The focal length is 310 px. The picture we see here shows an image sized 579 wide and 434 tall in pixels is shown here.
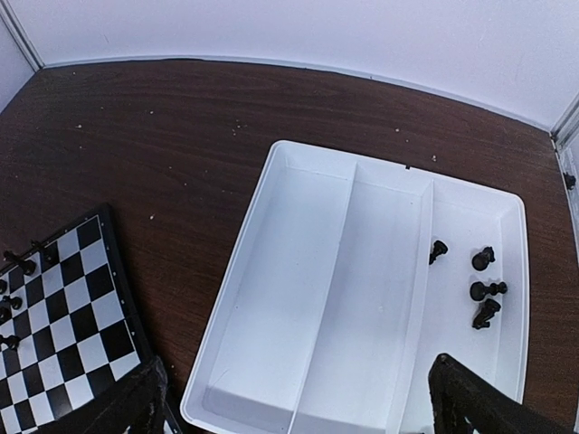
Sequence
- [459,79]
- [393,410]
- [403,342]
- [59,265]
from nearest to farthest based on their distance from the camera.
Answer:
[393,410] → [403,342] → [59,265] → [459,79]

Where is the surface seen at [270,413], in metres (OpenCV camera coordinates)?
(-0.019, 0.166, 0.218)

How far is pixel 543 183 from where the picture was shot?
32.3 cm

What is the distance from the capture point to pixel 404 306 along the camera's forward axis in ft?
0.848

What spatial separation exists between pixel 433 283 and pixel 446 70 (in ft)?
1.059

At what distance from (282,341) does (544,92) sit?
0.514m

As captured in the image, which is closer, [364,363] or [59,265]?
[364,363]

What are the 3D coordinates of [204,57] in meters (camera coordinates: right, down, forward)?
(-0.153, -0.268, 0.464)

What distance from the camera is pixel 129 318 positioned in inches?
9.65

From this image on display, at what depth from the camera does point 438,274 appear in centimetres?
27.1

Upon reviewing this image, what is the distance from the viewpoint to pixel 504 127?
1.218 ft

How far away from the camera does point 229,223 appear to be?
1.009 ft

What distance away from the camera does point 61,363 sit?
8.62 inches

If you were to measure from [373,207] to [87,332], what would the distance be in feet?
1.032

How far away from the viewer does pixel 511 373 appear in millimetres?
196

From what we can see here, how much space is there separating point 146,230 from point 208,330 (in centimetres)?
14.7

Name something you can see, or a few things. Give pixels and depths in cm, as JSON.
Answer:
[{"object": "tray", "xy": [317, 271], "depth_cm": 27.8}]

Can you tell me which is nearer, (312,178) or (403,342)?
(403,342)
